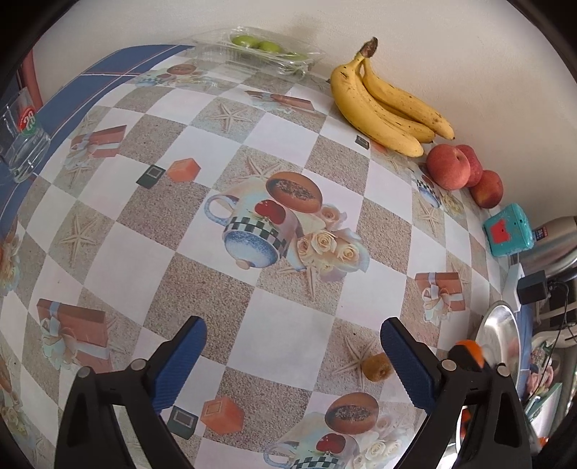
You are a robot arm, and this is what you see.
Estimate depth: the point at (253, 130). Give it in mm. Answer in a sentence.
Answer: The point at (253, 130) sits 205 mm from the camera.
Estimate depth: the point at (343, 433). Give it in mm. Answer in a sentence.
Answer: The point at (343, 433) sits 134 mm from the camera.
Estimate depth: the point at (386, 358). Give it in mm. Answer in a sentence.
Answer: The point at (386, 358) sits 146 mm from the camera.
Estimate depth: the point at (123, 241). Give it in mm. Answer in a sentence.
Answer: The point at (123, 241) sits 139 mm from the camera.
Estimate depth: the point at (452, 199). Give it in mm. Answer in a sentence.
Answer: The point at (452, 199) sits 279 mm from the camera.
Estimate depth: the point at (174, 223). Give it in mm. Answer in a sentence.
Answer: The point at (174, 223) sits 156 mm from the camera.
